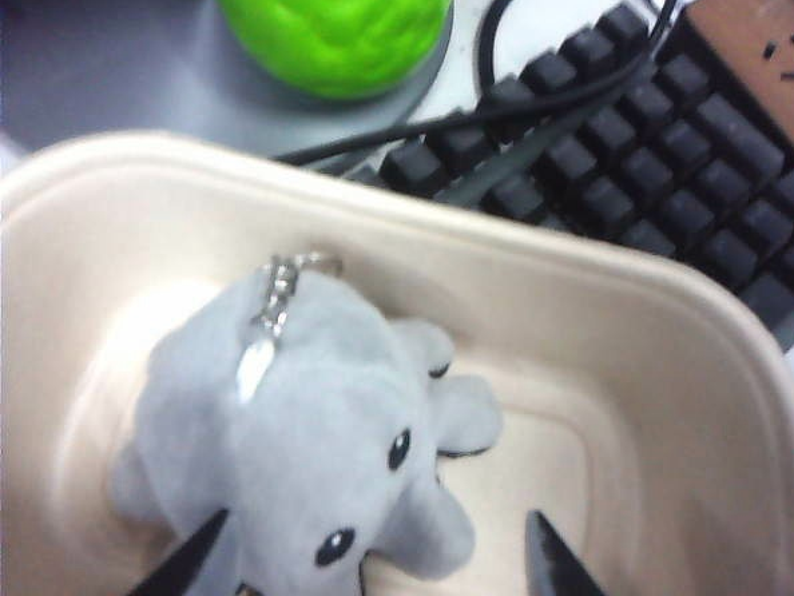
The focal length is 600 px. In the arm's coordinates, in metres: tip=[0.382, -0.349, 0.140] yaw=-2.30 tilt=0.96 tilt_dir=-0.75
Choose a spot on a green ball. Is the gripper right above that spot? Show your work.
Green ball: at (340, 27)
Spot straight below the gripper: (387, 530)
Error right in the picture ≈ -0.022 m
Error up in the picture ≈ 0.140 m
Picture right, in the arm's axes = (cos(yaw), sin(yaw)) = (cos(-2.30), sin(-2.30)) = (-0.666, -0.746)
Picture up, in the arm's axes = (-sin(yaw), cos(yaw)) = (0.746, -0.666)
Move = error right · picture right + error up · picture up = -0.022 · (-0.666, -0.746) + 0.140 · (0.746, -0.666) = (0.119, -0.077) m
Goal = tip + move = (0.382, -0.349) + (0.119, -0.077) = (0.501, -0.426) m
Length of the move = √(0.119² + (-0.077)²) = 0.142 m
Lined up (within 0.02 m)? 0.142 ≥ 0.02, so no
